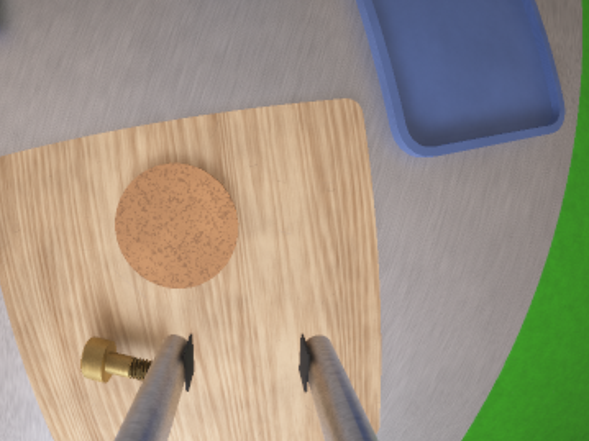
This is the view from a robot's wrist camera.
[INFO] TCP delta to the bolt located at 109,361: left: 113 mm, down: 88 mm, forward: 139 mm
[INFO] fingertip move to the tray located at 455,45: right: 181 mm, up: 179 mm, forward: 158 mm
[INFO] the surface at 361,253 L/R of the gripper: right
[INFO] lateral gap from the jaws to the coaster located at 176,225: left: 55 mm
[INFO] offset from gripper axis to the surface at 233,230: left: 10 mm, up: 19 mm
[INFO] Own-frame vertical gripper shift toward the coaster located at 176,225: up
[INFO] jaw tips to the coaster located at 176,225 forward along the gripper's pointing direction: 160 mm
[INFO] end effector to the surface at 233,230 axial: 159 mm
